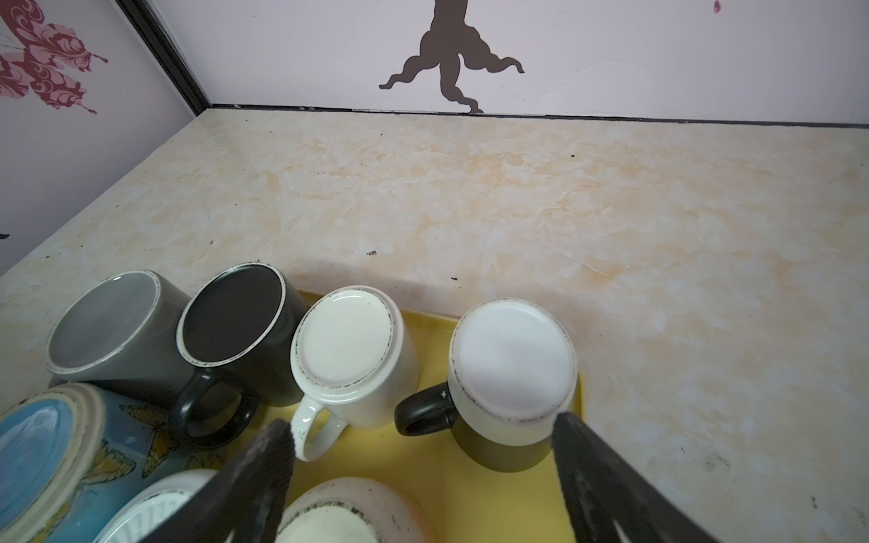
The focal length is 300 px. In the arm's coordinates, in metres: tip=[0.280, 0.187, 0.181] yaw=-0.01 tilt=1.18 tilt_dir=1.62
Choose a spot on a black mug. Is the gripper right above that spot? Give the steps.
Black mug: at (242, 315)
Going straight down, the gripper lands at: (454, 491)
Offset right in the picture ≈ -0.138 m
Offset up in the picture ≈ 0.092 m
Picture right, in the arm's axes = (cos(yaw), sin(yaw)) = (cos(-0.01), sin(-0.01)) = (1.000, -0.010)
Picture up, in the arm's axes = (-sin(yaw), cos(yaw)) = (0.010, 1.000)
Move = offset right × picture right + offset up × picture up = -0.138 × (1.000, -0.010) + 0.092 × (0.010, 1.000) = (-0.137, 0.093) m
New position = tip + move = (0.280, 0.187) + (-0.137, 0.093) = (0.143, 0.280) m
Distance to move = √((-0.137)² + 0.093²) = 0.166 m
Lined up (within 0.02 m)? 0.166 ≥ 0.02, so no
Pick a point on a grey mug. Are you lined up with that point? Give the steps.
Grey mug: at (110, 345)
Going straight down, the gripper lands at: (454, 491)
Offset right in the picture ≈ -0.209 m
Offset up in the picture ≈ 0.067 m
Picture right, in the arm's axes = (cos(yaw), sin(yaw)) = (cos(-0.01), sin(-0.01)) = (1.000, -0.010)
Picture up, in the arm's axes = (-sin(yaw), cos(yaw)) = (0.010, 1.000)
Move = offset right × picture right + offset up × picture up = -0.209 × (1.000, -0.010) + 0.067 × (0.010, 1.000) = (-0.208, 0.069) m
New position = tip + move = (0.280, 0.187) + (-0.208, 0.069) = (0.072, 0.256) m
Distance to move = √((-0.208)² + 0.069²) = 0.219 m
Lined up (within 0.02 m)? 0.219 ≥ 0.02, so no
